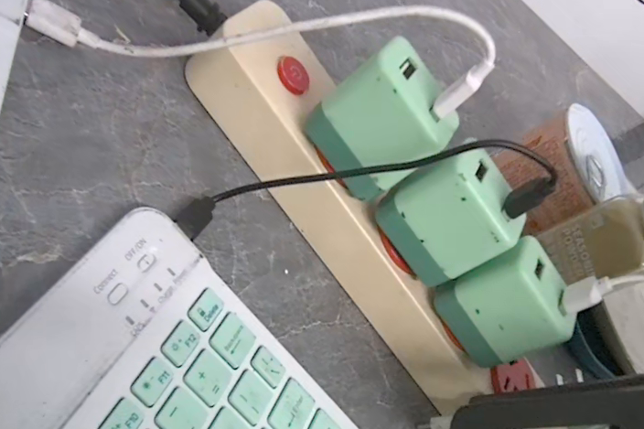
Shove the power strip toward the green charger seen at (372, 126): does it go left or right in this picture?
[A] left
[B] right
B
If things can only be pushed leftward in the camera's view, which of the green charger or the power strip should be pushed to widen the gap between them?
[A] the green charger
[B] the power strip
B
